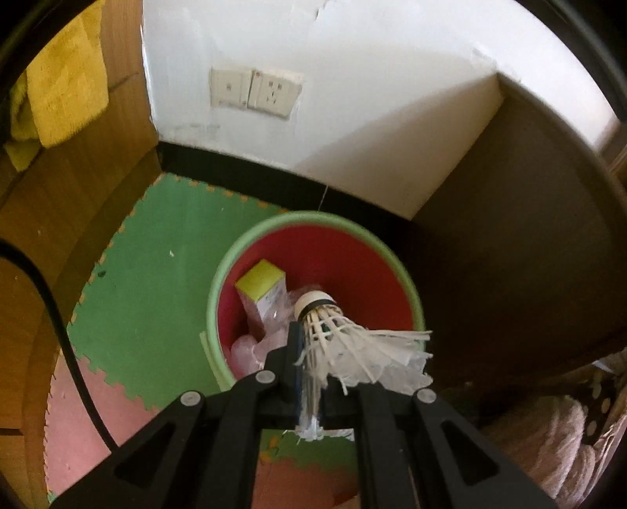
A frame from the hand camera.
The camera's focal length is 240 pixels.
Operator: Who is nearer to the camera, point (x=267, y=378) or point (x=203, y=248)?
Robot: point (x=267, y=378)
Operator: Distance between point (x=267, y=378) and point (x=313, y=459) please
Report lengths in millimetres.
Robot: 443
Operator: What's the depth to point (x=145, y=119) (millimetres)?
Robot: 392
